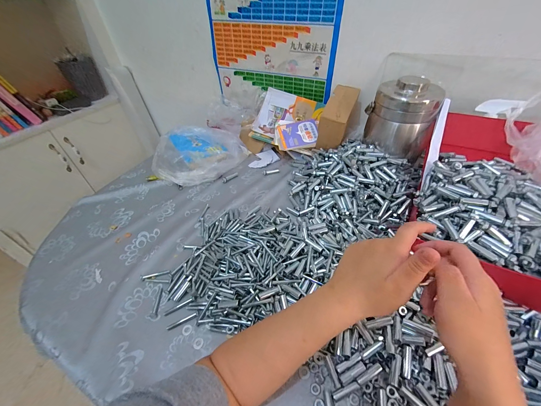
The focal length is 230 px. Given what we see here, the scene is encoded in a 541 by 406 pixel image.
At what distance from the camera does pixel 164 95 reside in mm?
1244

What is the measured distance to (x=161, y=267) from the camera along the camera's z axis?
1.587 ft

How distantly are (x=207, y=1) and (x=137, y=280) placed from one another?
897 mm

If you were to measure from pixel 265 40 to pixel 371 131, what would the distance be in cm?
47.7

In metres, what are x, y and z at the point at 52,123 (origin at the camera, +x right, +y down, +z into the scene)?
(-0.929, -0.339, 0.982)

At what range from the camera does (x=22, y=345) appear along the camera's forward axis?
3.492 feet

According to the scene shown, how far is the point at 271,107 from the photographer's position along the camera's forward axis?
814 mm

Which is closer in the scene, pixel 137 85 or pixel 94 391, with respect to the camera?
pixel 94 391

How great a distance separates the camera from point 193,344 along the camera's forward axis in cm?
37.5

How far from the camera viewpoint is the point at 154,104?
4.320 ft

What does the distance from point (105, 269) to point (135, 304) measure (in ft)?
0.406

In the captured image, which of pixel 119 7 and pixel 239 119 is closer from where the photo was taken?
pixel 239 119

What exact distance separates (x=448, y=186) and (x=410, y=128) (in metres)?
0.205

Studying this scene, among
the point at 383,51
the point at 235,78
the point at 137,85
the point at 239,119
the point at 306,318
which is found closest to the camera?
the point at 306,318

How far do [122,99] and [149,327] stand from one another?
4.038 feet

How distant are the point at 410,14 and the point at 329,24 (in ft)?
0.676

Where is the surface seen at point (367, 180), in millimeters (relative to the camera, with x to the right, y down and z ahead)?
(235, -55, 558)

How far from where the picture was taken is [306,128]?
0.731m

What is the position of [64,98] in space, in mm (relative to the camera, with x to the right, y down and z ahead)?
(-1103, -558, 1233)

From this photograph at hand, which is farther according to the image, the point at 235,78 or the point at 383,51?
the point at 235,78

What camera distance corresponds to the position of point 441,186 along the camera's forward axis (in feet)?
1.479

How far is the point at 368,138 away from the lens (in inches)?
25.41

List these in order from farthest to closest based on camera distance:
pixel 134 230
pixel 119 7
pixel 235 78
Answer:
pixel 119 7, pixel 235 78, pixel 134 230
